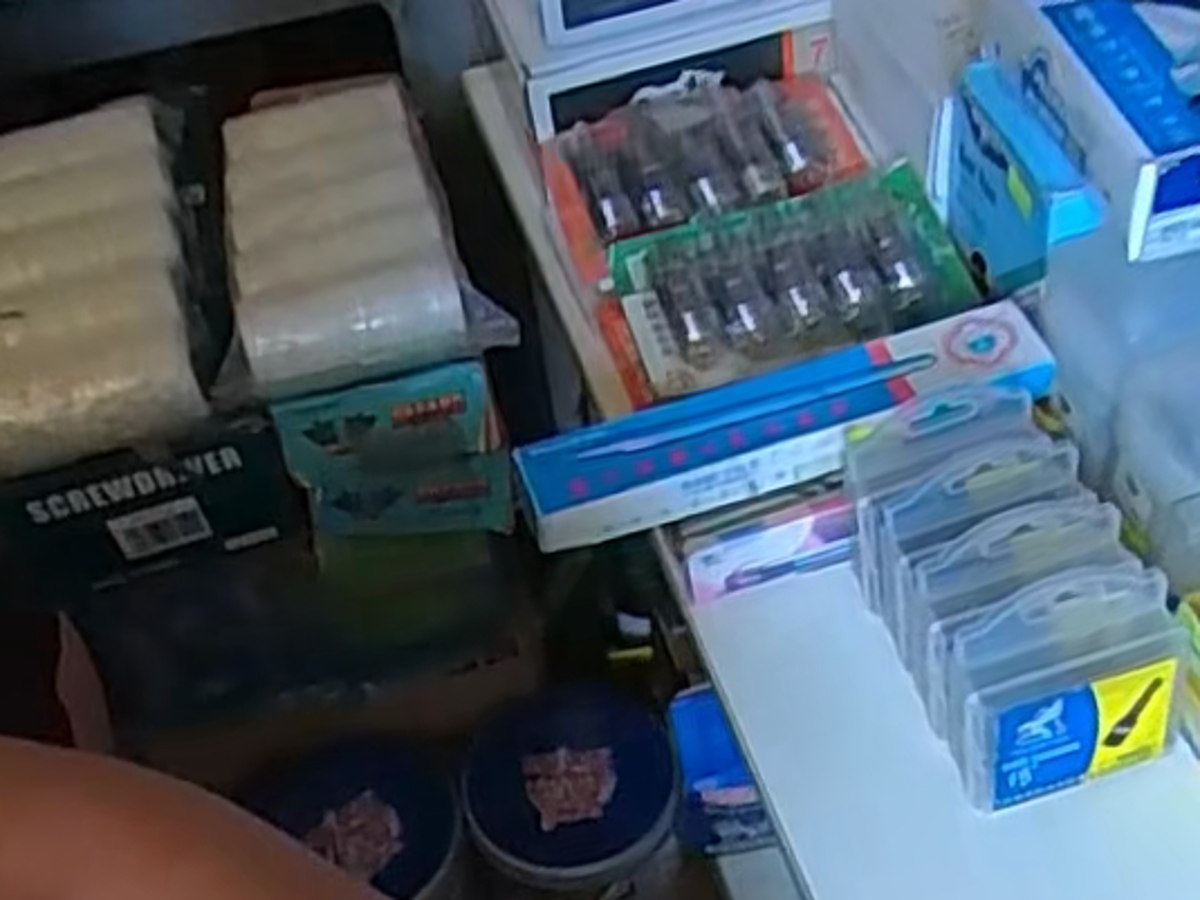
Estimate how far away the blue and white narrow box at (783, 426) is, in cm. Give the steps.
Endpoints: (527, 508), (1049, 351)
Real size ≈ 20.6 cm
Size in pixels = √((1049 - 527)² + (508 - 351)²) = 545 px
Focal length ≈ 1380 px
Distance from the camera = focal length × real size / size in pixels = 1380 × 20.6 / 545 = 52.2 cm
